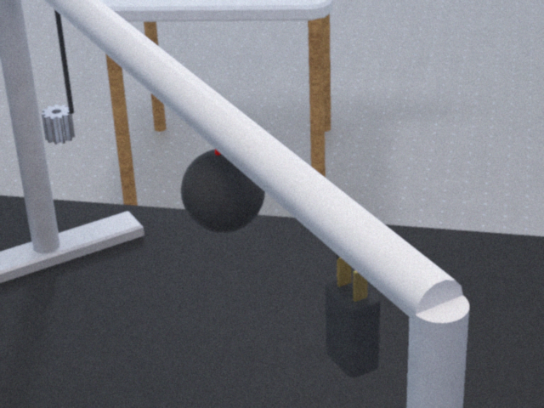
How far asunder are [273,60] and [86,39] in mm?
535

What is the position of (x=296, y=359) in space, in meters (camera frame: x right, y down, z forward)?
(0.017, 0.112, 0.839)

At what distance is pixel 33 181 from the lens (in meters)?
0.912

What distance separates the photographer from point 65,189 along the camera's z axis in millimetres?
2479

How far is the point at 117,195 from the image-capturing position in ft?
8.030

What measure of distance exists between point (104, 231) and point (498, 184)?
1580 mm

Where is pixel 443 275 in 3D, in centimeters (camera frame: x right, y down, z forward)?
(6.4, 2.7, 43.5)

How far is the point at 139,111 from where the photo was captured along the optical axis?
277.6cm

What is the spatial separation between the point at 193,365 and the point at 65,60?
0.775ft

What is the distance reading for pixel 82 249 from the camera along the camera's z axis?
3.142 feet

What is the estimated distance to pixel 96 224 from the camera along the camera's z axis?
0.982 m

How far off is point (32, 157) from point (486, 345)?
1.217 feet

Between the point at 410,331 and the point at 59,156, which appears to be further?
the point at 59,156

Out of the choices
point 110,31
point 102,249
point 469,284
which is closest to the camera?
point 110,31

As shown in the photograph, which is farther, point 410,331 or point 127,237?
point 127,237

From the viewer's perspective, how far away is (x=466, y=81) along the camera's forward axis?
2.852 m

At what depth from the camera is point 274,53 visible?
3.030m
